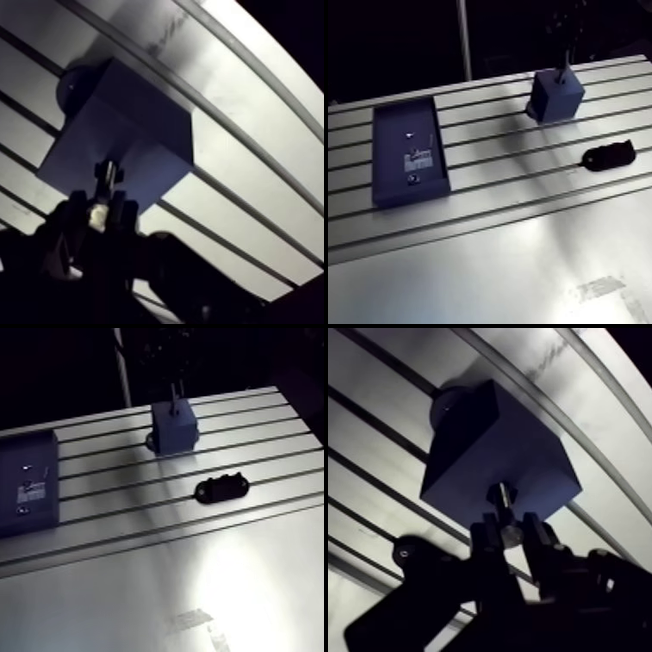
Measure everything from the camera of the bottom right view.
Of the pair the point at <566, 520> and the small metal hex-headed bolt near <504, 494>, the one farther out is the point at <566, 520>.
The point at <546, 372> lies at roughly 0.229 m from the camera.
From the lens, the point at <426, 414> is about 0.246 m away.
Relative to the camera, the point at <620, 350> sits at a depth of 0.219 m.
